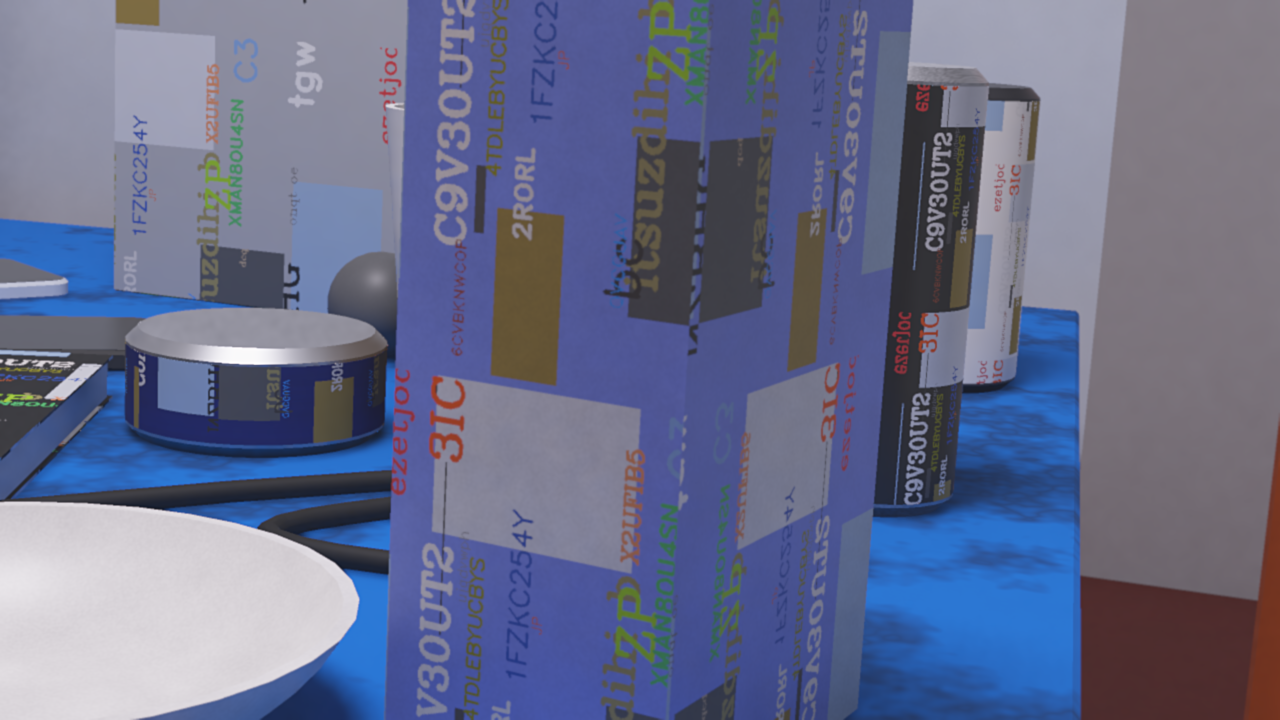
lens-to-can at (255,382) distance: 0.606 metres
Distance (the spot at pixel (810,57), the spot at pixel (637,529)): 0.091 metres
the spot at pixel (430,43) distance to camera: 0.342 metres
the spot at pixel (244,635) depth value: 0.412 metres
